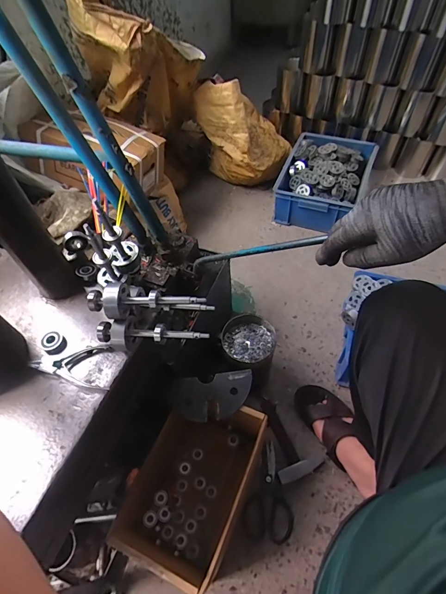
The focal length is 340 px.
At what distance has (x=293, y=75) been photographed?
1.420 metres

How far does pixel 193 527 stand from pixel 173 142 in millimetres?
1316

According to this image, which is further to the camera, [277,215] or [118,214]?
[277,215]

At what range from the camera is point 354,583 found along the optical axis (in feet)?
1.101

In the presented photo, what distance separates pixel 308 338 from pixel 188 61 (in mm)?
921

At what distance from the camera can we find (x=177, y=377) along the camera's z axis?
72.6 cm

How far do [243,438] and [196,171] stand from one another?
112.5cm

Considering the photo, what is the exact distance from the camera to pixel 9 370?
0.475 m

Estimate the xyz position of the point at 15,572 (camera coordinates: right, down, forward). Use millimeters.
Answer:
(-107, 142, 175)

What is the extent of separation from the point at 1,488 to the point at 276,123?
1.631 m

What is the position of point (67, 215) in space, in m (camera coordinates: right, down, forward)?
(-0.346, -0.182, 0.757)

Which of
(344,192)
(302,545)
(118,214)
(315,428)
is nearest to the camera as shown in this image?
(118,214)

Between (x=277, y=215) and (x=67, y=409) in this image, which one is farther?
(x=277, y=215)

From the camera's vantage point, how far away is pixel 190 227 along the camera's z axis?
1.303 m

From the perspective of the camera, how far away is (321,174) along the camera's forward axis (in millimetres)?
1232

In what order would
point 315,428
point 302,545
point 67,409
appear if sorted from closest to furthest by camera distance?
point 67,409 < point 302,545 < point 315,428

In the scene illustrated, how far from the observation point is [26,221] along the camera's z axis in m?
0.470

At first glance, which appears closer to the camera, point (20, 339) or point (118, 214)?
point (20, 339)

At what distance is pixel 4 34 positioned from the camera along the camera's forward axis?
429mm

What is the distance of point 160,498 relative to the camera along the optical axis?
77.1 cm

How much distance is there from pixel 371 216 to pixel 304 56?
1340mm

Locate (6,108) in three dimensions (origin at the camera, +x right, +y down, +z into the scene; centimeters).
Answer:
(-59.3, -51.6, 93.2)

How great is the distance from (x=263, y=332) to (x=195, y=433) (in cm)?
30.0
